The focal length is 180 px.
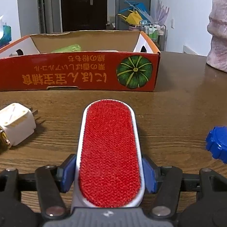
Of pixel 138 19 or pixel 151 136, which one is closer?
pixel 151 136

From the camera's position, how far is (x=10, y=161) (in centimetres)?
17.5

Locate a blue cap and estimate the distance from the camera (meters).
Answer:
[225, 144], 0.180 meters

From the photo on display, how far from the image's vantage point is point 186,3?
1.201 metres

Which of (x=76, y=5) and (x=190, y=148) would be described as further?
(x=76, y=5)

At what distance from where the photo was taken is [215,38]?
0.415 meters

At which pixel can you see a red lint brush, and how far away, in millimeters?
(109,153), 130 millimeters

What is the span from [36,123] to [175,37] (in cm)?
163.0

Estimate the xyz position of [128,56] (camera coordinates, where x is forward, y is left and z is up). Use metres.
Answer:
(0.270, -0.024, 0.088)

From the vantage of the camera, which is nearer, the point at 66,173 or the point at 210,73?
the point at 66,173

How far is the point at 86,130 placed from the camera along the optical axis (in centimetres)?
14.7

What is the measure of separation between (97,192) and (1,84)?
304 millimetres

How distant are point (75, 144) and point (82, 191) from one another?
0.103 m

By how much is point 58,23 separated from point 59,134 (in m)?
4.546

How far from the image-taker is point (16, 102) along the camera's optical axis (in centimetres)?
27.8

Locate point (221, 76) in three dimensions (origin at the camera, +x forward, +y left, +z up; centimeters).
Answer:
(40.2, -27.9, 9.6)

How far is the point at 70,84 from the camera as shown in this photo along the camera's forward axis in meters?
0.301

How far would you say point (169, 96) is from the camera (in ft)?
0.987

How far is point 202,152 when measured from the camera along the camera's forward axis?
0.638ft
